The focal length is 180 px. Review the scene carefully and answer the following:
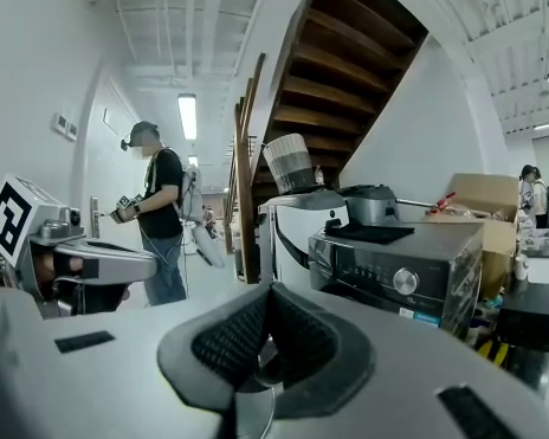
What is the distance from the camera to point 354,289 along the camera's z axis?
0.57 metres

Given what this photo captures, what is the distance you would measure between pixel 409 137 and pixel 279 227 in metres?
1.57

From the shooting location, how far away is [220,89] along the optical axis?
71.54 inches

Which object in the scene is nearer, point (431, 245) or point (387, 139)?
point (431, 245)

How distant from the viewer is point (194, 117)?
196.2 cm

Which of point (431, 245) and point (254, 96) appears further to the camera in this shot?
point (254, 96)

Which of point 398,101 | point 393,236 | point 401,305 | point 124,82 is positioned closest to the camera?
point 401,305

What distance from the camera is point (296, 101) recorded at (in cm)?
140.3

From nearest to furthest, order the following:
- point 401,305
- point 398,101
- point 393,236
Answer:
point 401,305 < point 393,236 < point 398,101

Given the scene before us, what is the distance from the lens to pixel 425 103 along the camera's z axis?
1.16m

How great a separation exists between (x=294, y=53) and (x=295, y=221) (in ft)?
3.96

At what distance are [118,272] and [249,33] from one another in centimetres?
170.2

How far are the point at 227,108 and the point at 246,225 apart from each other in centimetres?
168.6

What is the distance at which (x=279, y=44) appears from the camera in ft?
3.41

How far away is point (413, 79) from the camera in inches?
45.39

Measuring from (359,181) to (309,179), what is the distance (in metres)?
1.10

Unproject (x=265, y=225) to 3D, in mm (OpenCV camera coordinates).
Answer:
(-72, 49, 1456)

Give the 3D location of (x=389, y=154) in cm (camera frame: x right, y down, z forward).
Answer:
(124.8, -67.4, 163.9)

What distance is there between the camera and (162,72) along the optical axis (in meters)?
1.20

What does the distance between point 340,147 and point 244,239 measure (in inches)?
63.39

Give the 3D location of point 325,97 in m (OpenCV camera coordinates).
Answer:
(0.466, -1.083, 1.344)

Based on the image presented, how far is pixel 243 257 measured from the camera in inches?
85.61

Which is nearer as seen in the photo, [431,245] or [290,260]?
[431,245]
